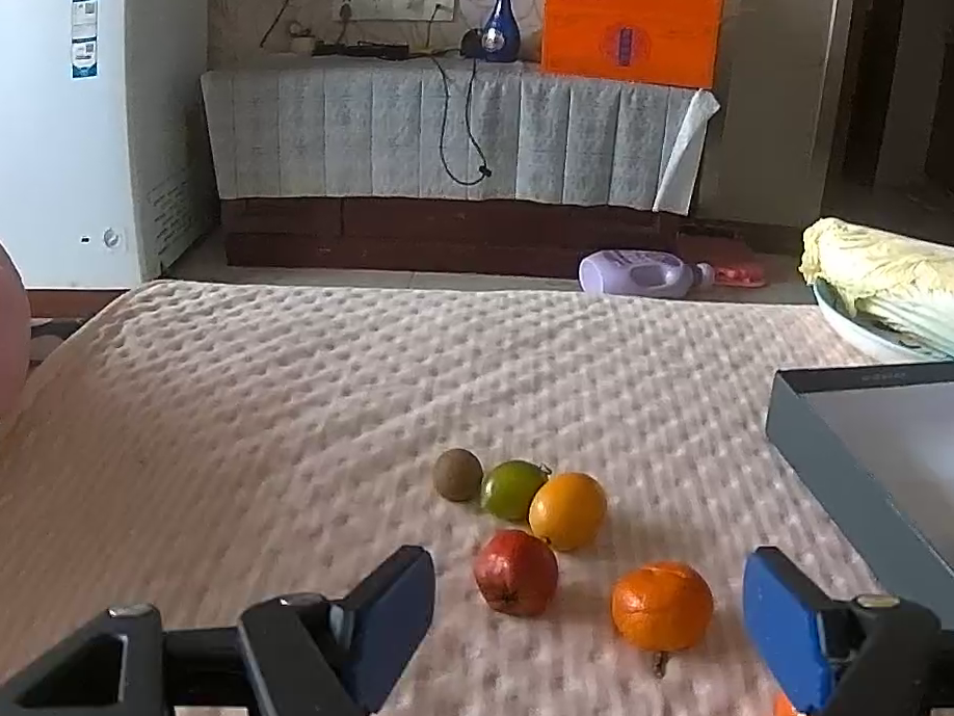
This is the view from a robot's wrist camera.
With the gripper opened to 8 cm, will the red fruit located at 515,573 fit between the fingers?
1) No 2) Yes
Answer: 2)
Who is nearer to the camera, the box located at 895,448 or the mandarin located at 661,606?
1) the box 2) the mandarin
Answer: 2)
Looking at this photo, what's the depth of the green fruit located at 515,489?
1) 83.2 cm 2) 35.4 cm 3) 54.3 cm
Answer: 2)
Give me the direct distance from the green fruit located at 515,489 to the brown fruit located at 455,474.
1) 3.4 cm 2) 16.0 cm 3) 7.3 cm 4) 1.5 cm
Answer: 1)
